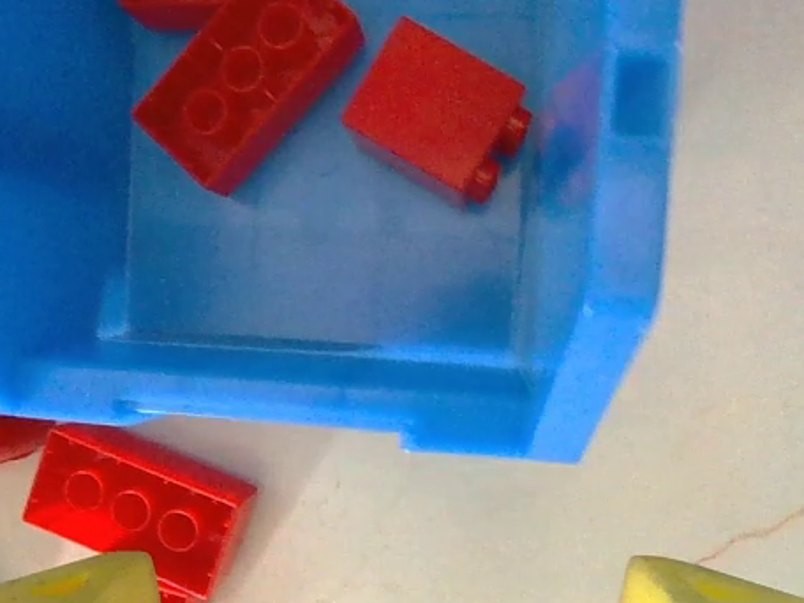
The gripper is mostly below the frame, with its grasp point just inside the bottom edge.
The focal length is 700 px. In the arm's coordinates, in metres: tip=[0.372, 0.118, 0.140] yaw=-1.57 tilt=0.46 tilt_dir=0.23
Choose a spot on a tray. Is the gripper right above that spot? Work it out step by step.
Tray: at (596, 358)
Going straight down, the gripper lands at: (432, 438)
Offset right in the image ≈ 0.031 m
Offset up in the image ≈ 0.030 m
Image right, in the arm's axes = (cos(yaw), sin(yaw)) = (cos(-1.57), sin(-1.57)) = (0.001, -1.000)
Image up, in the arm's axes = (-sin(yaw), cos(yaw)) = (1.000, 0.001)
Move = offset right * image right + offset up * image up = 0.031 * (0.001, -1.000) + 0.030 * (1.000, 0.001) = (0.030, -0.031) m
New position = tip + move = (0.372, 0.118) + (0.030, -0.031) = (0.402, 0.087) m
Distance to move = sqrt(0.030^2 + (-0.031)^2) = 0.043 m
Lined up (within 0.02 m)? 0.043 >= 0.02, so no
